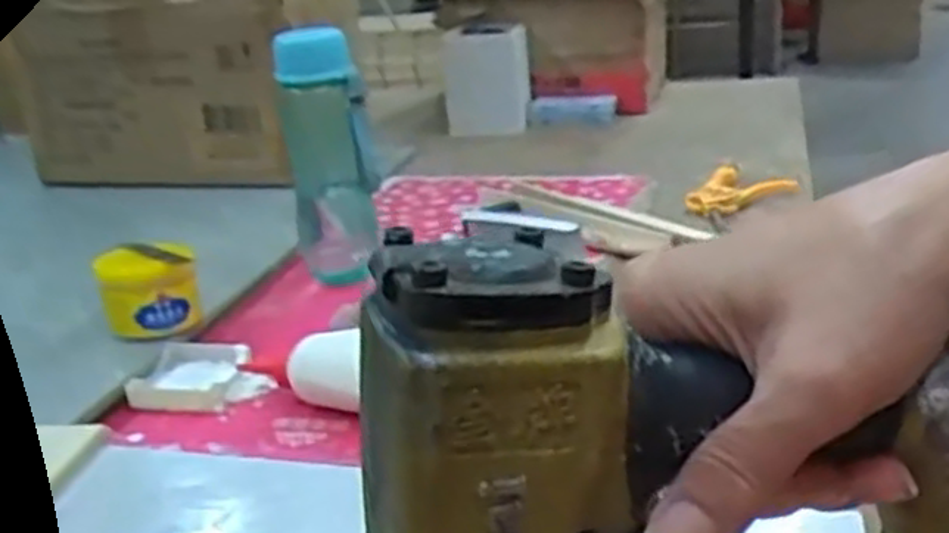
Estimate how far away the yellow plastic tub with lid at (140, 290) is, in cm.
80.5
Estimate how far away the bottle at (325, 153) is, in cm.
91.0
